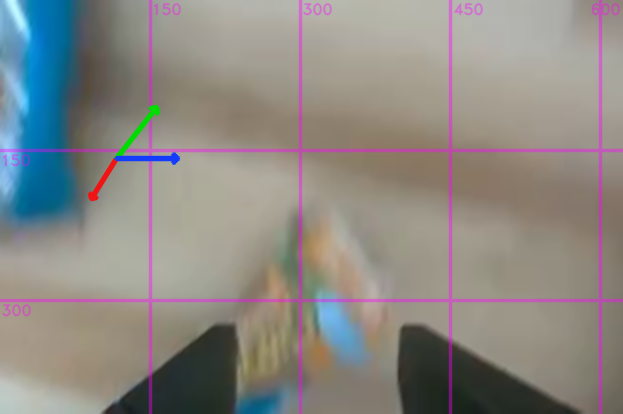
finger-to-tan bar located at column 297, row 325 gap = 2.8 inches
